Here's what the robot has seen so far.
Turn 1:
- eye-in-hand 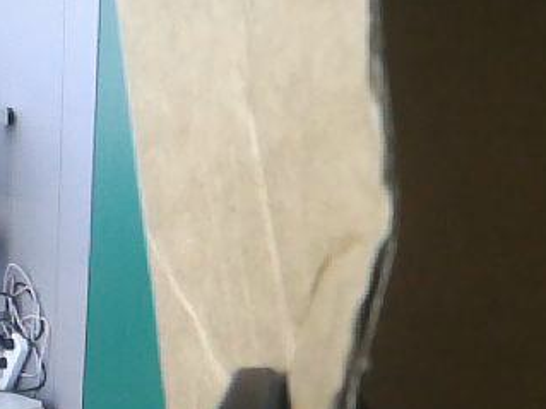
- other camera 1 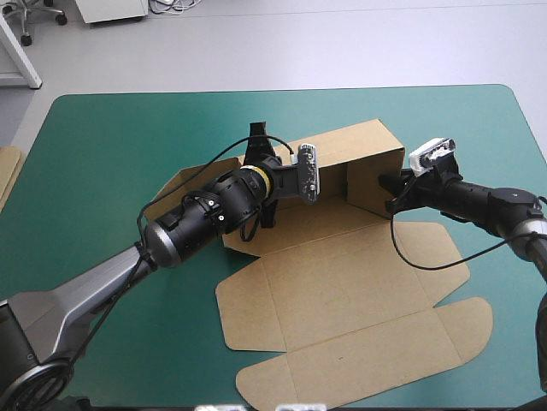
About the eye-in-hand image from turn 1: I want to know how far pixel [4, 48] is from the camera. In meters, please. 2.89
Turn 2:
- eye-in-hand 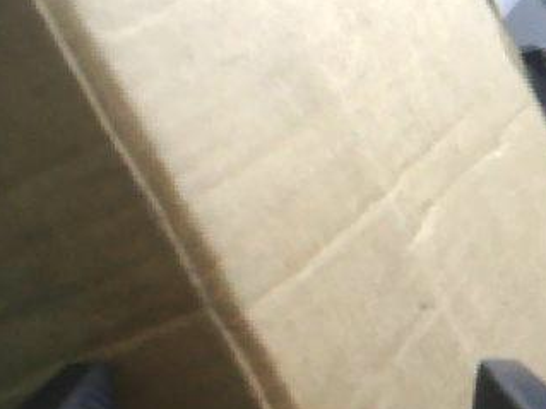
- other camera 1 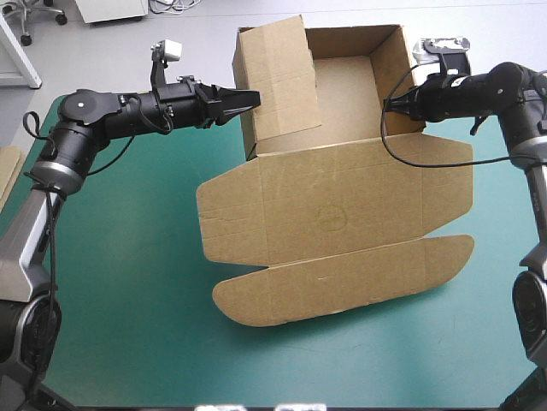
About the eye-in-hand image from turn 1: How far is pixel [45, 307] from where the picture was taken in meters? 2.81
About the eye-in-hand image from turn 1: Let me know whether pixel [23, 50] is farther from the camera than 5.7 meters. No
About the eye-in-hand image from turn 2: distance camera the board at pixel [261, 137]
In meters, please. 0.13
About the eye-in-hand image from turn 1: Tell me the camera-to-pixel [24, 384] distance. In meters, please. 2.99
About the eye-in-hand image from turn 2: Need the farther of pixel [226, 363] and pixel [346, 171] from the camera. pixel [346, 171]
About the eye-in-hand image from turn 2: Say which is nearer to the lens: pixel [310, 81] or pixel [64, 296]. pixel [64, 296]
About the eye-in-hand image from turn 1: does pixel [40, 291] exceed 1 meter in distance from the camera Yes
